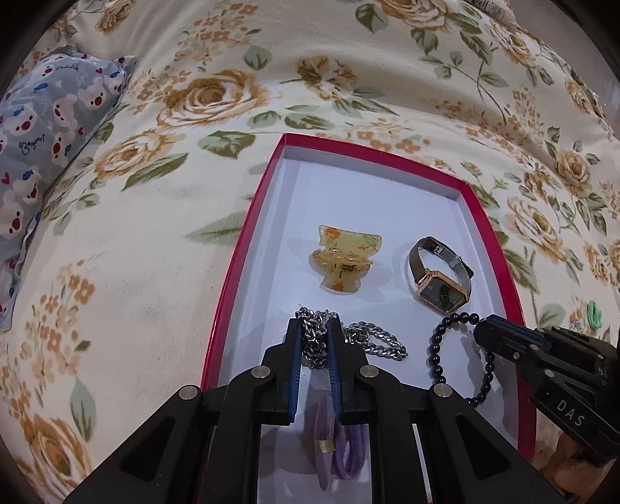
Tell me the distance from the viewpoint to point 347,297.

15.3 centimetres

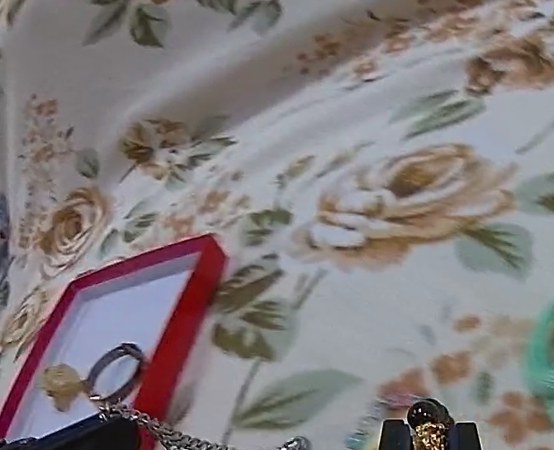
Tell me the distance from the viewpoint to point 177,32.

58.2 centimetres

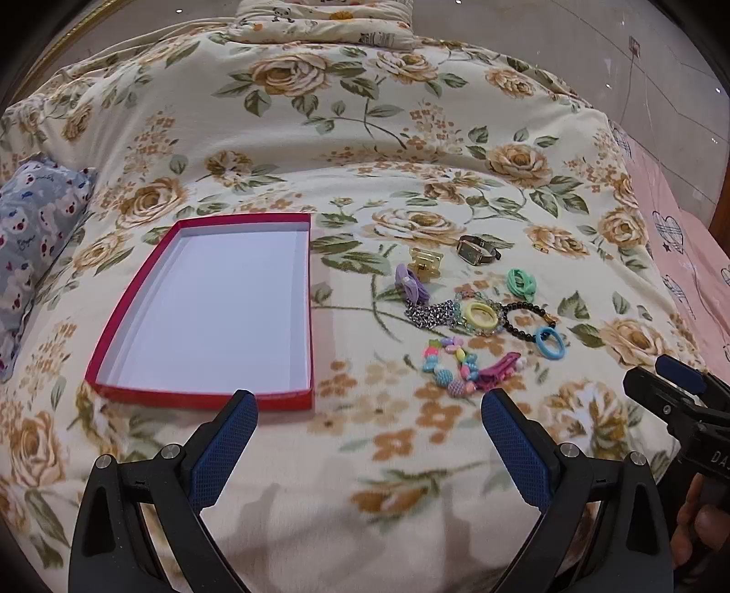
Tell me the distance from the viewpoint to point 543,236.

43.5 centimetres

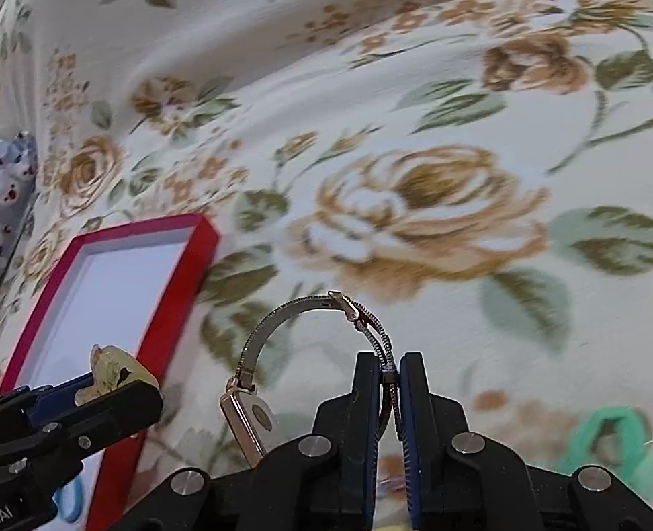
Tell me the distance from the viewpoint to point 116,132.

52.6 centimetres

